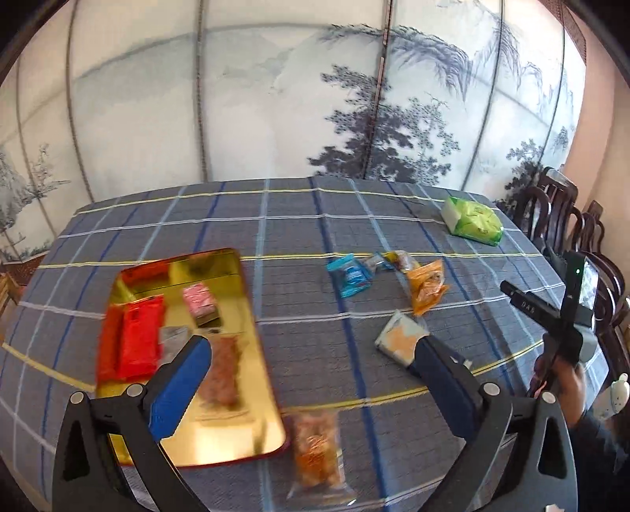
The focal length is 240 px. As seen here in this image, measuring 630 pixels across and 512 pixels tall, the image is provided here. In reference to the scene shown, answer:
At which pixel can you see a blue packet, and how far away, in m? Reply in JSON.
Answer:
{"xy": [351, 276], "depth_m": 0.309}

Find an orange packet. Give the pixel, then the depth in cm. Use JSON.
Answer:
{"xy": [427, 290], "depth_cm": 29.5}

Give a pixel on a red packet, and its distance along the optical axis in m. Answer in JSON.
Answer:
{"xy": [138, 339], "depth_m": 0.220}

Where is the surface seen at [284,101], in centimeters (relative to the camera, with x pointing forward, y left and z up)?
(54.2, 8.0, 45.1)

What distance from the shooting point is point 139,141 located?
52.3 centimetres

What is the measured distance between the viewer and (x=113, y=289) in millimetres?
225

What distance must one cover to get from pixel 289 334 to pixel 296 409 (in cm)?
8.8

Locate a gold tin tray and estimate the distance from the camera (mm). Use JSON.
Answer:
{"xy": [252, 418], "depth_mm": 197}

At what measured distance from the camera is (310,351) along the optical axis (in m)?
0.256

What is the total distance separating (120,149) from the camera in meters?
0.515

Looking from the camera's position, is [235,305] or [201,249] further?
[201,249]

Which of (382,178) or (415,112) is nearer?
(415,112)

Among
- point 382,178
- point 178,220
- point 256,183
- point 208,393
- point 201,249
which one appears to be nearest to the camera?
point 208,393

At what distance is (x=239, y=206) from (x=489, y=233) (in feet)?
1.747

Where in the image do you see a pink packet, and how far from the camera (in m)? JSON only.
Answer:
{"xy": [199, 301], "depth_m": 0.257}

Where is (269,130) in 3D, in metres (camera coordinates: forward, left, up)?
(0.599, 0.125, 0.387)

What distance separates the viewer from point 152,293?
0.927ft

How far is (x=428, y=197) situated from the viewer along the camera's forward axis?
1.878 ft

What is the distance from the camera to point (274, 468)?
0.530 ft

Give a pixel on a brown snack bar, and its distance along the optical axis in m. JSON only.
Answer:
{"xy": [223, 374], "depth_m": 0.203}

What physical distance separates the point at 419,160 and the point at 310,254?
0.630 m

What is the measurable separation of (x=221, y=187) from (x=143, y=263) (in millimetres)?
270

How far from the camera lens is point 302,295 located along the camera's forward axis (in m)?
0.311
